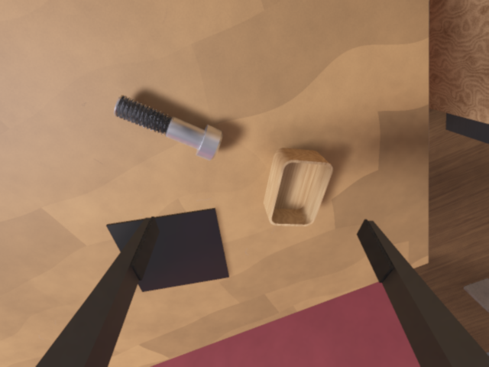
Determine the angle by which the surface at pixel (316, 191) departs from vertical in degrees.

0 degrees.

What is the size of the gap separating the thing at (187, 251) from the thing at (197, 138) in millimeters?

58 mm.

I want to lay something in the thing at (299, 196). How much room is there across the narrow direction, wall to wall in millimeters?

40 mm.

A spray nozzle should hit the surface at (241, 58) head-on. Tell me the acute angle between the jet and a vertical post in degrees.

0 degrees.

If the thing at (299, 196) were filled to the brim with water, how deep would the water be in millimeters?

24 mm.

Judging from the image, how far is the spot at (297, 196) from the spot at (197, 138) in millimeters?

114 mm.

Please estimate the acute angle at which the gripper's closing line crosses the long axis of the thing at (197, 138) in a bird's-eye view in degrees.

26 degrees.

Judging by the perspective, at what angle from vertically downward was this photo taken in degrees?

31 degrees.

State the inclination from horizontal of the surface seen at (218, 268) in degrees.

0 degrees.

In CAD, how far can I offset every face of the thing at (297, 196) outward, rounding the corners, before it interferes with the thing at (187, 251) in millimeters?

48 mm.

